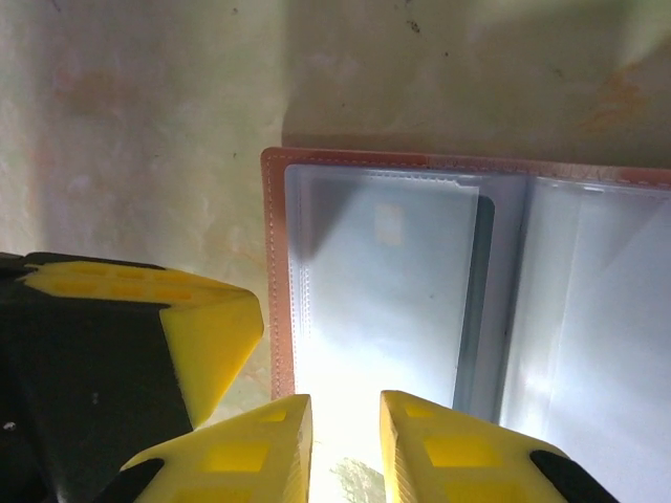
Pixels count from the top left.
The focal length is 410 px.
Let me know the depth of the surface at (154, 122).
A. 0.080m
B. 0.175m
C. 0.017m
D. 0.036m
B.
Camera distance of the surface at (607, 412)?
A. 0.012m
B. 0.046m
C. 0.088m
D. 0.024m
C.
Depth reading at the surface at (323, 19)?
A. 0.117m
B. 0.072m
A.
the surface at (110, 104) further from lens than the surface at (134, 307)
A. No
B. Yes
B.
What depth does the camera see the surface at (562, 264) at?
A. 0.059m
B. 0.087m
B.
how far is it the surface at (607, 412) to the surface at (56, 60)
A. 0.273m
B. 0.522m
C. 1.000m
A.
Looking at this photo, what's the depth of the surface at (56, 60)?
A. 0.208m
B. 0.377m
A.
